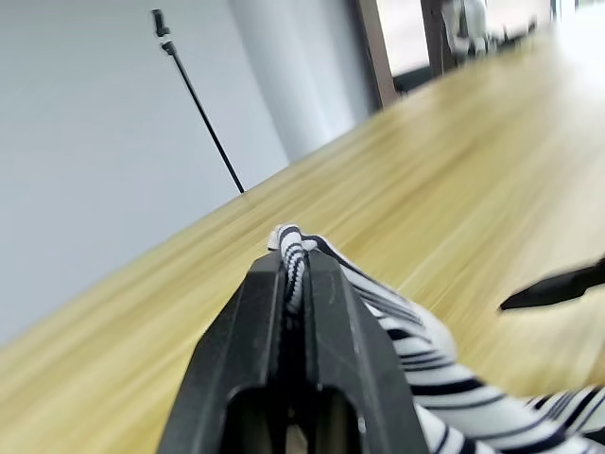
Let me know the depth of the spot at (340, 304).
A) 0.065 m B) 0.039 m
A) 0.065 m
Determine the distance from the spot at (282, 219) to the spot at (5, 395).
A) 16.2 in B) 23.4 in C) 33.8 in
B) 23.4 in
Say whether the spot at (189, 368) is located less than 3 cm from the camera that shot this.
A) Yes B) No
B) No
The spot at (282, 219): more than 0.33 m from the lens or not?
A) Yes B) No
A) Yes
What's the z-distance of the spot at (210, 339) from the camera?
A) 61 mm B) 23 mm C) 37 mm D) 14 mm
A) 61 mm
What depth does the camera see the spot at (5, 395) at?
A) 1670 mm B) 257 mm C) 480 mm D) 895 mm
C) 480 mm
